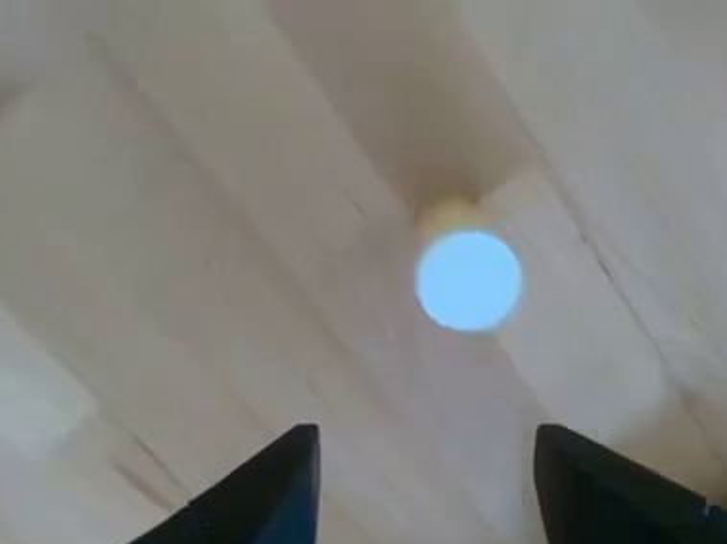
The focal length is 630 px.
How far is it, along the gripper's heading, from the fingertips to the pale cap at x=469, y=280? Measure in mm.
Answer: 56 millimetres
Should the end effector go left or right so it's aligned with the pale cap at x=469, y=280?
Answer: Right
